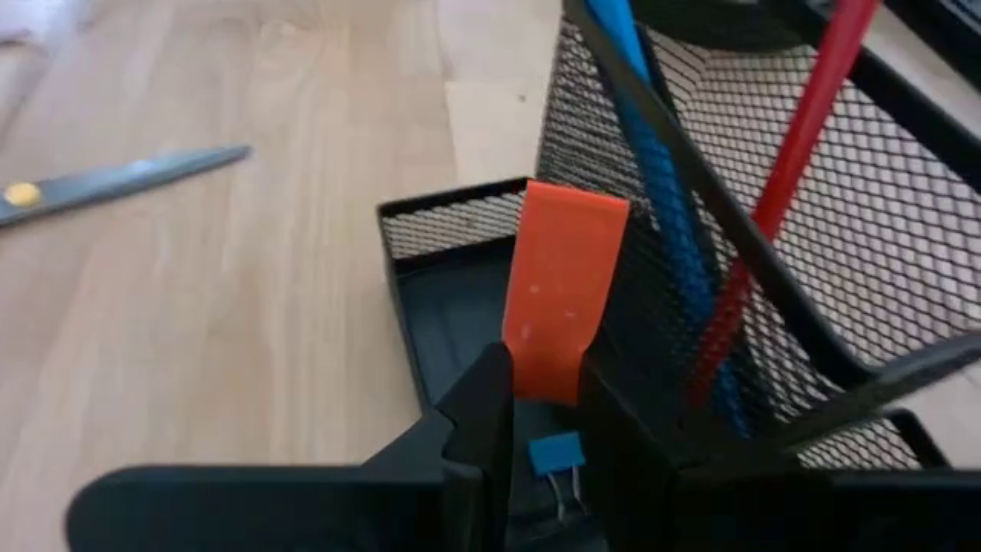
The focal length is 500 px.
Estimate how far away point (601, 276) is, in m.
0.10
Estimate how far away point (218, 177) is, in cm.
20.5
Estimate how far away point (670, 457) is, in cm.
6.0
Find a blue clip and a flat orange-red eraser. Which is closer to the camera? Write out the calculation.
Blue clip: pixel (555, 457), depth ~ 14.4 cm
Flat orange-red eraser: pixel (566, 284), depth ~ 9.6 cm
Compare the depths: 9.6 < 14.4
Closer: flat orange-red eraser
